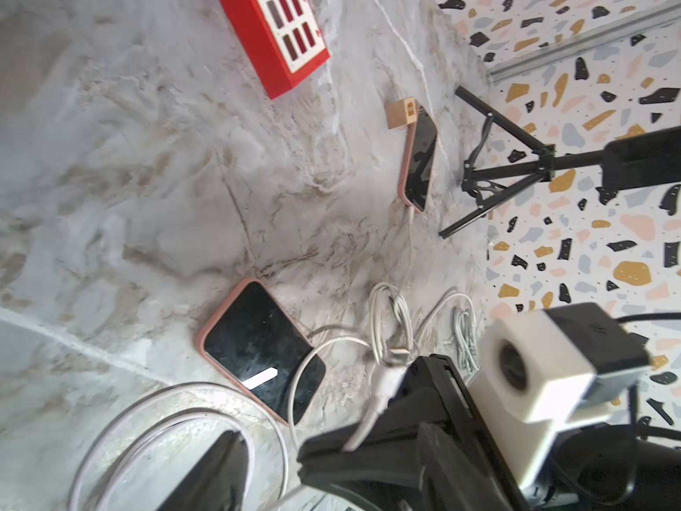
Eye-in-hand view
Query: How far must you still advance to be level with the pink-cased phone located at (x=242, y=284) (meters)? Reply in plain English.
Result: Measured along the approach axis, the fingertips are short of the pink-cased phone located at (x=242, y=284) by 0.156 m.
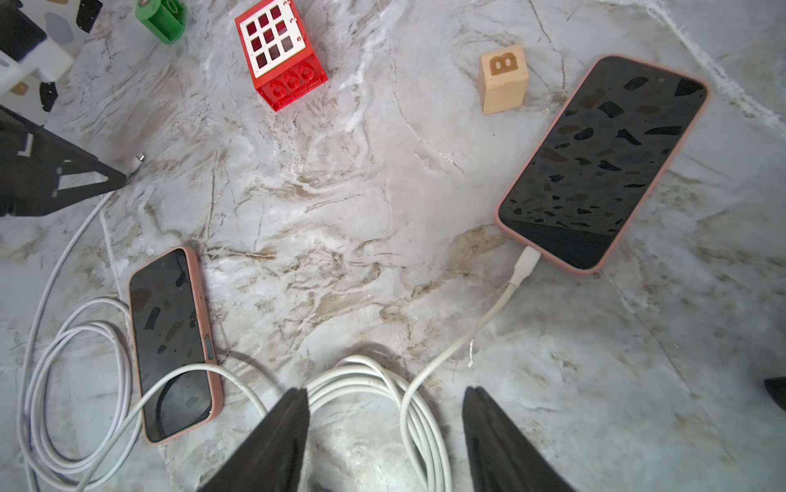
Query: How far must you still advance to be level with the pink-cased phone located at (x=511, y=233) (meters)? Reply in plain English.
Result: Measured along the approach axis, the fingertips are short of the pink-cased phone located at (x=511, y=233) by 0.115 m.
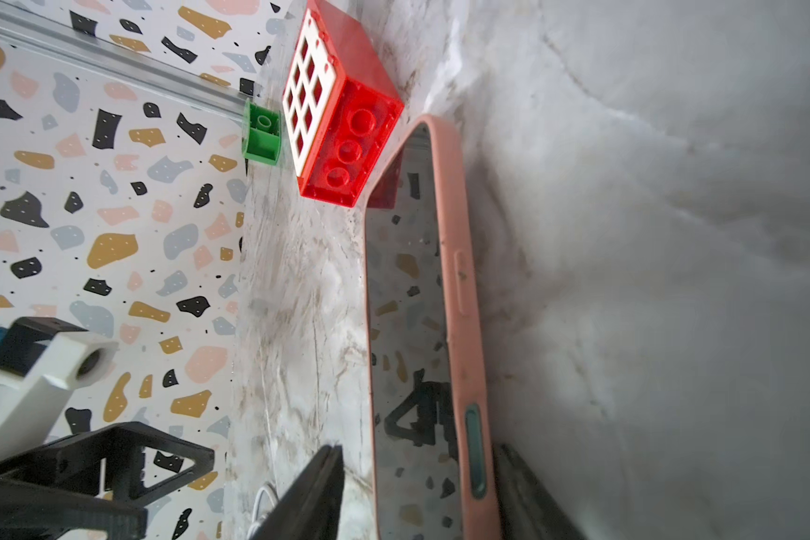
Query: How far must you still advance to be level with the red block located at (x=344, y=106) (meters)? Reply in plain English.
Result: Measured along the approach axis, the fingertips are short of the red block located at (x=344, y=106) by 0.101 m.
